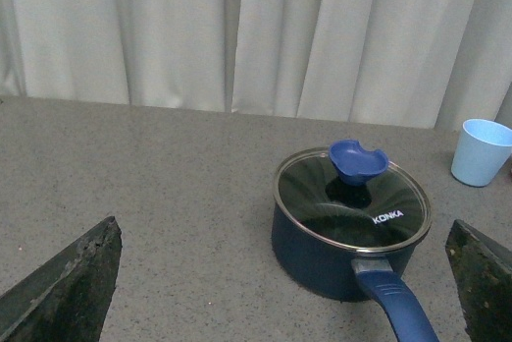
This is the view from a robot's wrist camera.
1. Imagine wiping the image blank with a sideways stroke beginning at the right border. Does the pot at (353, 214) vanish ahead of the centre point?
Yes
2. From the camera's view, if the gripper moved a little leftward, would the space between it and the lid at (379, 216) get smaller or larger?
Larger
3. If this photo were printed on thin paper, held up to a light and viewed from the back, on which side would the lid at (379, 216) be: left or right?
Left
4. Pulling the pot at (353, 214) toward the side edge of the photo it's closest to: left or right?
Right
